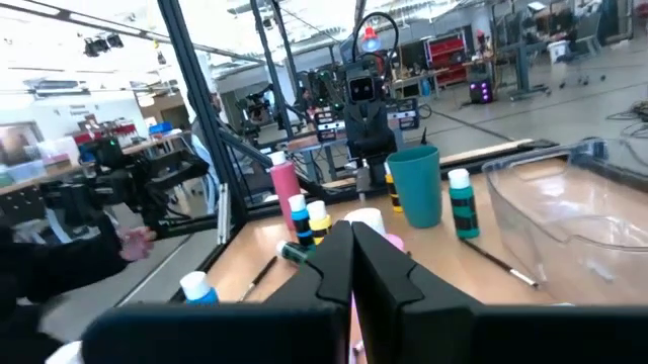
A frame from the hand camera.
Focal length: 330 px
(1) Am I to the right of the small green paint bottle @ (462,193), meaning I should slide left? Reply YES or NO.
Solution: NO
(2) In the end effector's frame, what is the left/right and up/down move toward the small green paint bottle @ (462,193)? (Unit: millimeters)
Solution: right 188mm, down 128mm
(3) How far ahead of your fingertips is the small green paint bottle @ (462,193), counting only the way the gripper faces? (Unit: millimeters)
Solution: 337mm
